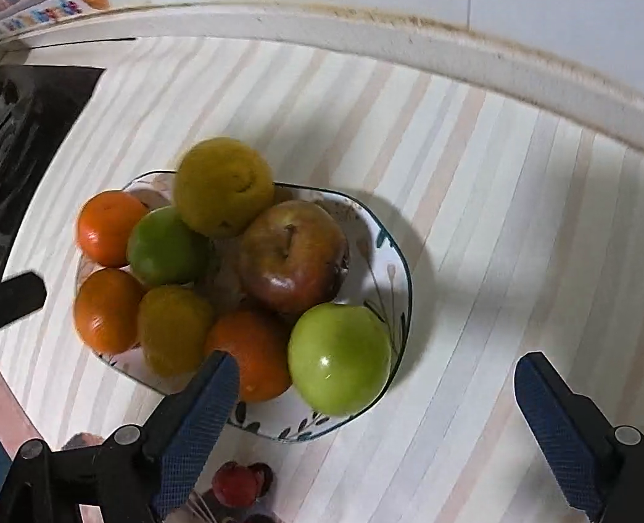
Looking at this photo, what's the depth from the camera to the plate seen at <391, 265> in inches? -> Approx. 8.6 inches
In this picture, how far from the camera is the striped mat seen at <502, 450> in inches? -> Approx. 7.7 inches
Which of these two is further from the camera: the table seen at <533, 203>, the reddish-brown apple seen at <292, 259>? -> The table
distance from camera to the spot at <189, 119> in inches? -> Approx. 13.0 inches
